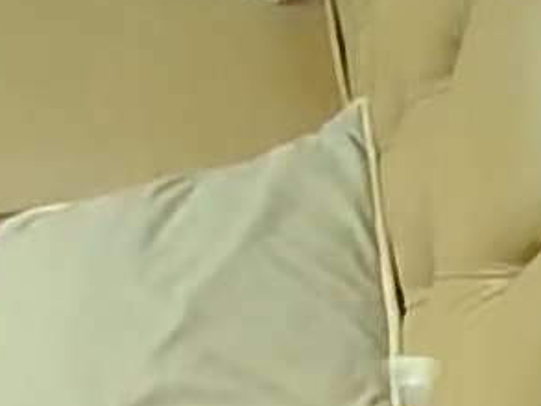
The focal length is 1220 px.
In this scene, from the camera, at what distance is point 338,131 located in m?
1.19

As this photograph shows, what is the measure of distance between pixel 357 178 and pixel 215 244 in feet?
0.48

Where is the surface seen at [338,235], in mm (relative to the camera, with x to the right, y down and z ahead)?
(61, 29, 1095)

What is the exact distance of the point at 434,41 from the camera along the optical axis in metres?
0.91

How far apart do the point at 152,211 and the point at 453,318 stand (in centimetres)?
45.5

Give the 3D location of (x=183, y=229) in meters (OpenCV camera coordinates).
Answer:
(-0.080, 0.025, 1.137)

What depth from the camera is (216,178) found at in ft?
3.92

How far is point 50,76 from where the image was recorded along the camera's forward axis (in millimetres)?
1526

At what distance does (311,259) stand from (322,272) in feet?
0.06

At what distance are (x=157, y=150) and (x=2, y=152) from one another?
0.18m

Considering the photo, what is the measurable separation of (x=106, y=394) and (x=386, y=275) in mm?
260

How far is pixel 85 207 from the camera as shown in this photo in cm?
122.8

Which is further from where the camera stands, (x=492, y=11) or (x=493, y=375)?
(x=492, y=11)

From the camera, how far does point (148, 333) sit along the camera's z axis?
1051 millimetres

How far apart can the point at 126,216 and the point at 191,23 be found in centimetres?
46.5

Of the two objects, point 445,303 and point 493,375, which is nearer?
point 493,375

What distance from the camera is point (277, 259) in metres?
1.08

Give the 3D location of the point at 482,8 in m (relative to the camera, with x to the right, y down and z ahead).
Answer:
(0.142, -0.130, 0.823)

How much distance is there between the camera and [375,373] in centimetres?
99.6

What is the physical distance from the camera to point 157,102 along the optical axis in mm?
1515
